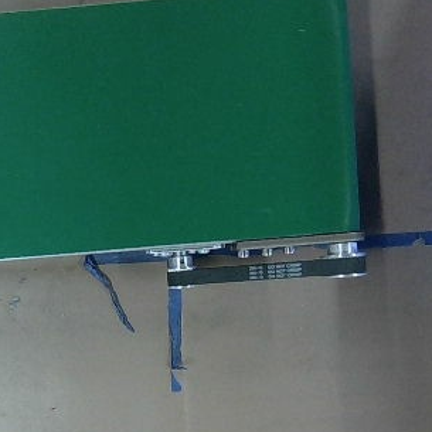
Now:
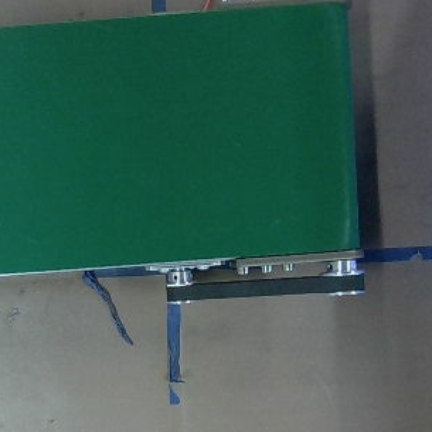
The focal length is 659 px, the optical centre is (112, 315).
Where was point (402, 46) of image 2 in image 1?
[403, 30]
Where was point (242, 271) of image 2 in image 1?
[243, 254]
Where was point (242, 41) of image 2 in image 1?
[242, 24]
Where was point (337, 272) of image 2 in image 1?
[338, 255]
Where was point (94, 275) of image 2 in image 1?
[95, 261]
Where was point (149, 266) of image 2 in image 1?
[150, 250]
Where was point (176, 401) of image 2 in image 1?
[177, 388]
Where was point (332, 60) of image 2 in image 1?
[331, 42]
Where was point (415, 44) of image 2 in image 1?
[415, 29]
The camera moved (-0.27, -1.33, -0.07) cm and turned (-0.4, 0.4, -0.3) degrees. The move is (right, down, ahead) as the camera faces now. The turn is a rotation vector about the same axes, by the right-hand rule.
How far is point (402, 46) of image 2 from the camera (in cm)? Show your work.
Same point in image 1: (403, 30)
Lens distortion: small
With the camera's turn undone = (403, 30) rotated by (0.4, -0.4, 0.3) degrees = (400, 27)
Disparity in y = 27 - 46 = -19 px
Pixels from centre = 27 - 315 = -288 px
Depth = (focal length * move down - pixels from centre * move ahead) / disparity = (659 * (-1.33) - (-288) * (-0.07)) / (-19) = (-876.47 - 20.16) / (-19) = -896.63 / (-19) = 47.2 cm
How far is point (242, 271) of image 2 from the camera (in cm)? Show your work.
Same point in image 1: (243, 254)
Lens distortion: small
With the camera's turn undone = (243, 254) rotated by (0.4, -0.4, 0.3) degrees = (239, 250)
Disparity in y = 250 - 271 = -21 px
Pixels from centre = 250 - 315 = -65 px
Depth = (focal length * move down - pixels from centre * move ahead) / disparity = (659 * (-1.33) - (-65) * (-0.07)) / (-21) = (-876.47 - 4.55) / (-21) = -881.02 / (-21) = 42.0 cm
